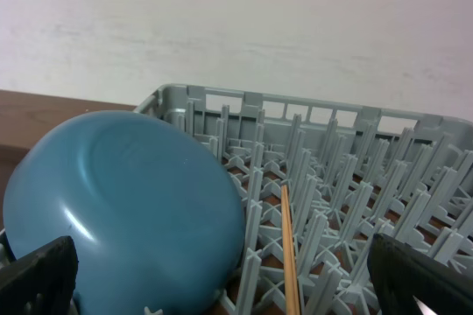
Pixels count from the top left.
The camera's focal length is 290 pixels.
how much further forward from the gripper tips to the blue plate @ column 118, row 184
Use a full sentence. The remaining forward travel before the fingers are even with the blue plate is 0.096 m.
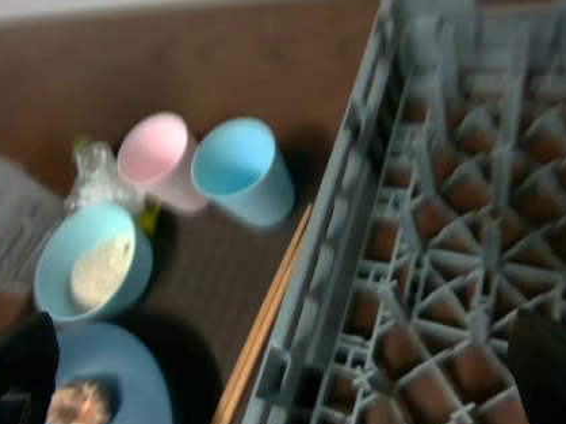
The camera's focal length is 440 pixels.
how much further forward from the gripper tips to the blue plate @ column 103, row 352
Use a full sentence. The remaining forward travel before the fingers are even with the blue plate @ column 103, row 352 is 0.226 m.
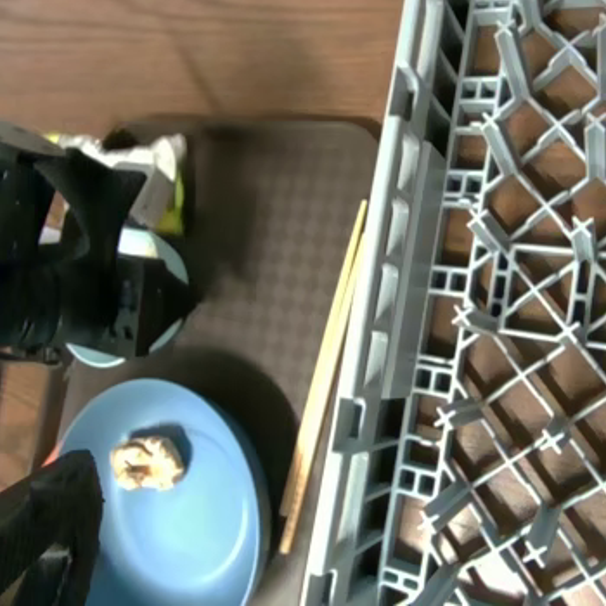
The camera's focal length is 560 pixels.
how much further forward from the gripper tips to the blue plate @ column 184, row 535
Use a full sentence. The remaining forward travel before the fingers are even with the blue plate is 0.252 m.
